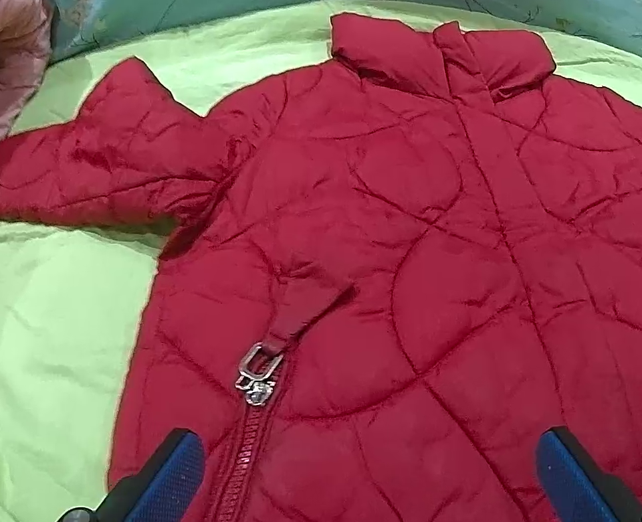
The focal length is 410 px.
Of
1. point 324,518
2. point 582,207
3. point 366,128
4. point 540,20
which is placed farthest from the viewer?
point 540,20

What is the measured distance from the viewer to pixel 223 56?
0.462 m

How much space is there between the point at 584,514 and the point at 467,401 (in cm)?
13.4

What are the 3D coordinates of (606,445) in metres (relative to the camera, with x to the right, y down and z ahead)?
(0.151, 0.095, 0.165)

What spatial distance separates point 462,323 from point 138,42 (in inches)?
21.86

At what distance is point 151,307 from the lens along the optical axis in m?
0.263

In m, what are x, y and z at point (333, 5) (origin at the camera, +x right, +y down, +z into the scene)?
(0.005, -0.334, 0.463)

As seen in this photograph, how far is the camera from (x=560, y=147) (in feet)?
1.091

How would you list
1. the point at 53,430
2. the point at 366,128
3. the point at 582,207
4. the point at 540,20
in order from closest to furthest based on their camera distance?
1. the point at 53,430
2. the point at 582,207
3. the point at 366,128
4. the point at 540,20

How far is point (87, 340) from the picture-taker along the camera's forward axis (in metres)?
0.267

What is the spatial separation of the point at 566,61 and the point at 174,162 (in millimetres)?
518

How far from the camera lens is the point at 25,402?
0.236 m

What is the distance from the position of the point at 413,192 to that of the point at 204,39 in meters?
0.380

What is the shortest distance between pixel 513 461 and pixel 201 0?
1.968 feet

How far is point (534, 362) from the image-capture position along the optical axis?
0.205 m

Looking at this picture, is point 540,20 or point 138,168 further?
point 540,20

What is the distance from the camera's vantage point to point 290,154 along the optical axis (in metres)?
0.325

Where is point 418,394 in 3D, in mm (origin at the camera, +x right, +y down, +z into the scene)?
(50, 68, 200)

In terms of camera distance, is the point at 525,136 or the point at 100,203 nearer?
the point at 100,203

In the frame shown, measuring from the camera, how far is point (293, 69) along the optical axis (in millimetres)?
417

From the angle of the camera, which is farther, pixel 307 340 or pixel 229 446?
pixel 307 340

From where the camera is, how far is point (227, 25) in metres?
0.477
